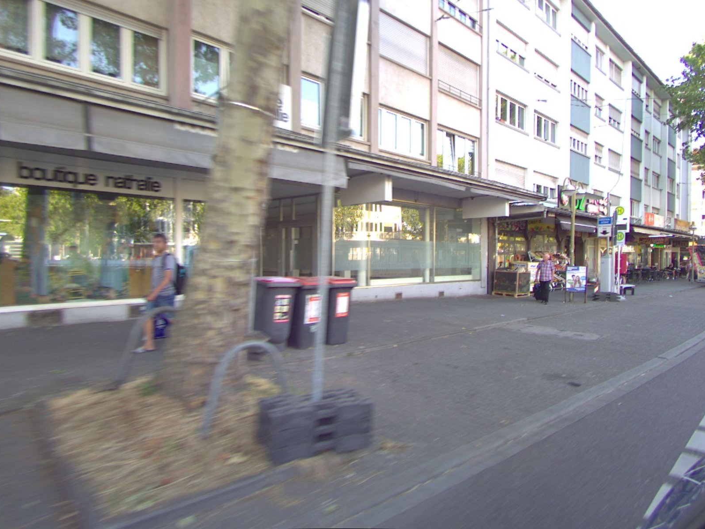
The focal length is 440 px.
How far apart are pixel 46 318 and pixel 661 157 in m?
43.8

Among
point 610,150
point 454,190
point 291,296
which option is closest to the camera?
point 291,296

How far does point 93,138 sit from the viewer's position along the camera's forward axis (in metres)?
5.93

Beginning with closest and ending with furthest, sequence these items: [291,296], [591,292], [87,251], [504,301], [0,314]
[291,296], [0,314], [87,251], [504,301], [591,292]

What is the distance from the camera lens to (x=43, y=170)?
7471 millimetres

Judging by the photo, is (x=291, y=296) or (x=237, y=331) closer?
(x=291, y=296)

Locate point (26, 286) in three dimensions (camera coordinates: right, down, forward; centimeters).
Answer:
(-618, 41, 819)

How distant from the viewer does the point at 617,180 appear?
95.2ft

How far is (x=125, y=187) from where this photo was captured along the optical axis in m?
8.39

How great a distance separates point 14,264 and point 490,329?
9.35 m

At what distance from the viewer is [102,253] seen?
9.01 metres

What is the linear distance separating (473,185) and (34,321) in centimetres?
1104

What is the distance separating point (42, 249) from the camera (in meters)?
7.90

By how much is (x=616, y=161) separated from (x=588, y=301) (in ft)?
61.7

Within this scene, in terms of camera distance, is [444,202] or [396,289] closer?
[396,289]

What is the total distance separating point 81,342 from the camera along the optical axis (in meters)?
6.38

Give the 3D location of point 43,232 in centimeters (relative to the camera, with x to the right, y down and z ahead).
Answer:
(-564, -56, 788)

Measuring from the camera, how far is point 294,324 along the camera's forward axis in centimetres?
670

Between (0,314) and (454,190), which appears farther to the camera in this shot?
(454,190)

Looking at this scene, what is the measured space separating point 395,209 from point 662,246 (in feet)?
105

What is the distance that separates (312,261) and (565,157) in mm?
16634

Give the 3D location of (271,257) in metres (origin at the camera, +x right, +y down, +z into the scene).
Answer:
(-2.55, -0.21, 13.80)

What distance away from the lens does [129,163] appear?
8353 millimetres
